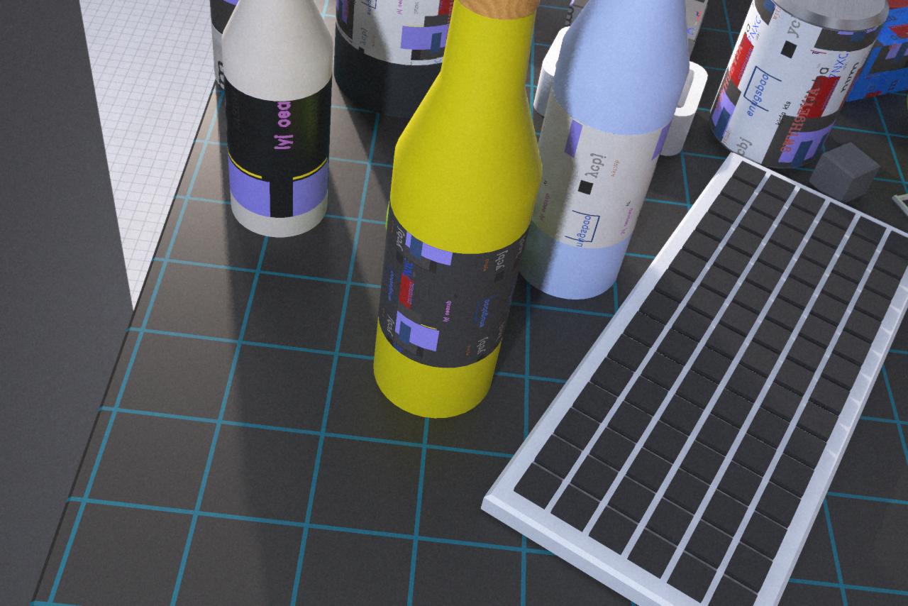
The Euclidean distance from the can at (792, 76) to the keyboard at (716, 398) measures 0.211 m.
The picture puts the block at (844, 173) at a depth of 0.624 m.
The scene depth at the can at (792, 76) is 0.601 m.
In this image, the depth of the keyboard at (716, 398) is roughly 0.510 m.
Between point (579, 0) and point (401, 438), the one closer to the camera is point (401, 438).
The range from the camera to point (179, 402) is 0.488 m.
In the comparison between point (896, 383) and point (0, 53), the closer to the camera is point (896, 383).
